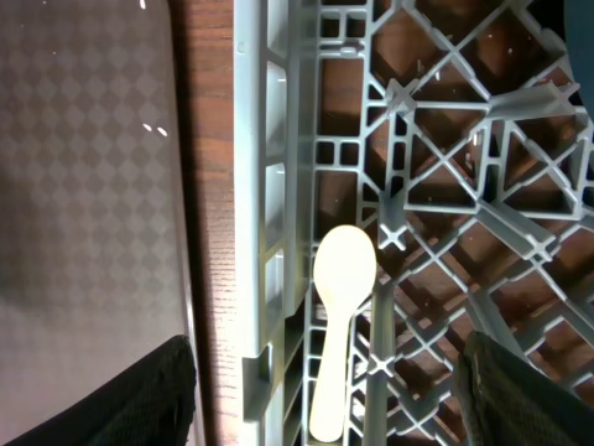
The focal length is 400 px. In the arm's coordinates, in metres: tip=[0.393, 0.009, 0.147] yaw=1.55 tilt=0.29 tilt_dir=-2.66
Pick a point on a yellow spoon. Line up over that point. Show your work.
Yellow spoon: at (344, 265)
Going straight down, the gripper lands at: (352, 250)
Offset right in the picture ≈ -0.005 m
Offset up in the picture ≈ -0.009 m
Picture right, in the arm's axes = (cos(yaw), sin(yaw)) = (cos(1.55), sin(1.55)) = (0.021, 1.000)
Picture up, in the arm's axes = (-sin(yaw), cos(yaw)) = (-1.000, 0.021)
Move = offset right · picture right + offset up · picture up = -0.005 · (0.021, 1.000) + (-0.009) · (-1.000, 0.021) = (0.009, -0.005) m
Target = tip + move = (0.393, 0.009) + (0.009, -0.005) = (0.402, 0.004) m
Distance to move = √(0.009² + (-0.005)²) = 0.010 m
Already lined up (within 0.02 m)? 0.010 < 0.02, so yes
